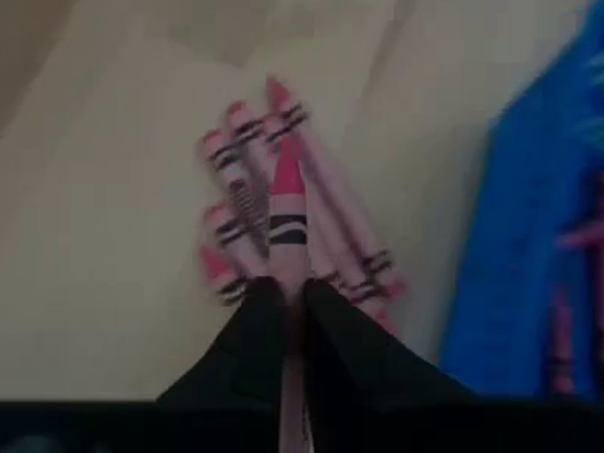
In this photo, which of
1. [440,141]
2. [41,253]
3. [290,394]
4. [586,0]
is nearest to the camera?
[290,394]

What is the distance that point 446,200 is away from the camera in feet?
0.659

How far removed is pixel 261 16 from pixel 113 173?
0.286ft

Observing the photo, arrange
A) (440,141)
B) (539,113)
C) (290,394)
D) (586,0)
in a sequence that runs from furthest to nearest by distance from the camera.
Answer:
(586,0) → (440,141) → (539,113) → (290,394)

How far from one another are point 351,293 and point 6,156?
5.02 inches

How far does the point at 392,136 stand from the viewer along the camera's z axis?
0.657ft

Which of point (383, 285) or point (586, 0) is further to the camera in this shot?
point (586, 0)

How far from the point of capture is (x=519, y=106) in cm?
19.3

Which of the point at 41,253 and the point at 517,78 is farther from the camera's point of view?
the point at 517,78

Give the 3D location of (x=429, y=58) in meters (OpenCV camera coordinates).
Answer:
(0.053, -0.071, 0.213)

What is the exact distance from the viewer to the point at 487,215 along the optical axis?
186 mm

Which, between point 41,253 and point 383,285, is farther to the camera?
point 383,285

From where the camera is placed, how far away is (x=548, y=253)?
14.0cm

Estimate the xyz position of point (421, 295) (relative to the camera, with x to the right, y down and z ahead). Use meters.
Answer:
(0.043, 0.025, 0.189)

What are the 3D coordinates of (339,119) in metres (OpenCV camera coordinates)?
(0.014, -0.042, 0.195)

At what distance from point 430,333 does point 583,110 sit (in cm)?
8.8

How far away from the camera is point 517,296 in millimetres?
143

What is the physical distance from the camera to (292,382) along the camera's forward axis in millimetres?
93

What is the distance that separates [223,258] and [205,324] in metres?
0.023

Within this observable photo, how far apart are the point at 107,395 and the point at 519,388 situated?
0.118 metres

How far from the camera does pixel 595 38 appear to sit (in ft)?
0.531

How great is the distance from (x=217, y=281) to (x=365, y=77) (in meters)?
0.102

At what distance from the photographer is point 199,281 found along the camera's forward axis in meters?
0.167
